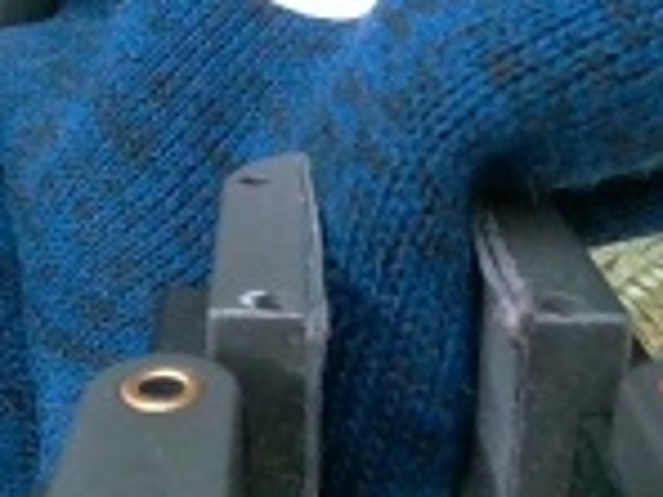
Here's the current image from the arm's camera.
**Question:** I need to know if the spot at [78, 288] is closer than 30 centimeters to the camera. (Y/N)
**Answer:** Y.

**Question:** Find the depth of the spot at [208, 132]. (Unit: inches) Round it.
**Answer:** 4 inches.

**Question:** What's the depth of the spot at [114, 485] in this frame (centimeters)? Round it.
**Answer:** 6 centimeters.

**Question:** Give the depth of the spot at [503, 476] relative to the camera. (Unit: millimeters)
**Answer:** 81 millimeters.

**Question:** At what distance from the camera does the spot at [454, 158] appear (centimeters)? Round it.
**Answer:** 8 centimeters.

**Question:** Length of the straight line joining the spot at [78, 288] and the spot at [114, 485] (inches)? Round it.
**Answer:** 3 inches.

